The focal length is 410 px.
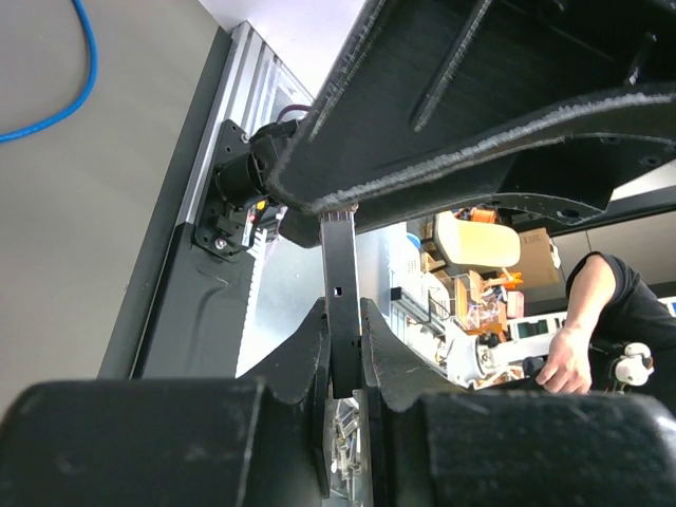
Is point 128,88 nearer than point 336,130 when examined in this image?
No

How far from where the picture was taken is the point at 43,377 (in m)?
0.33

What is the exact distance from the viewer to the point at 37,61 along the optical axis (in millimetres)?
375

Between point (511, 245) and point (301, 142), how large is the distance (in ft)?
9.54

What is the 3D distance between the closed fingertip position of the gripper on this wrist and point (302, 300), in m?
0.50

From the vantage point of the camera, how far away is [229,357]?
49.2cm

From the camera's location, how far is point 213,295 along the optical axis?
1.609 ft

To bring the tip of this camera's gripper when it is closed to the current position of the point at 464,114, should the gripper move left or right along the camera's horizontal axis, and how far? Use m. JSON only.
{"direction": "right", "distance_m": 0.028}

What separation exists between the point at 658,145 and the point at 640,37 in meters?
0.04

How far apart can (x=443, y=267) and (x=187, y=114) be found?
2421 millimetres

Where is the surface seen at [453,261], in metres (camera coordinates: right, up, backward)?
(0.711, -0.046, -2.661)

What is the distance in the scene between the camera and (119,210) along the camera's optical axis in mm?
416

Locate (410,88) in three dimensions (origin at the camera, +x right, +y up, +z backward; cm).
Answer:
(1.6, 4.0, -9.9)

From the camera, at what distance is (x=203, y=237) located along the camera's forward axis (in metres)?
0.49

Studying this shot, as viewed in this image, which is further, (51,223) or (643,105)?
(51,223)

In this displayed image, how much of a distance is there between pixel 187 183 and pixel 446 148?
1.523 feet

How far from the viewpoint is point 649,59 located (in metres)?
0.10

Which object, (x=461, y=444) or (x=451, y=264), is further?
(x=451, y=264)

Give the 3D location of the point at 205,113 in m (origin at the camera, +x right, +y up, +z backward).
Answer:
(-0.187, 0.191, -0.556)

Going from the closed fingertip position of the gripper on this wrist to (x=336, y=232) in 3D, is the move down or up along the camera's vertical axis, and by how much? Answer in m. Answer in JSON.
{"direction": "up", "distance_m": 0.025}

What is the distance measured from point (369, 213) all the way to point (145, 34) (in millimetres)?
498

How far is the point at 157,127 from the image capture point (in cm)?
47.9

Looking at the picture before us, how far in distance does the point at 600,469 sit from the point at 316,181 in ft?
0.26

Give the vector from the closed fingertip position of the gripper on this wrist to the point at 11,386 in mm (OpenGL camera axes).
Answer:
(-253, -81, -160)

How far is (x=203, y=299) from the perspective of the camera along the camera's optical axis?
475 millimetres

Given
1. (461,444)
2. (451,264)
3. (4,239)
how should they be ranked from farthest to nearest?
(451,264), (4,239), (461,444)

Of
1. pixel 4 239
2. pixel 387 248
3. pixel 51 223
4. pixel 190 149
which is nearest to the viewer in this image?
pixel 4 239
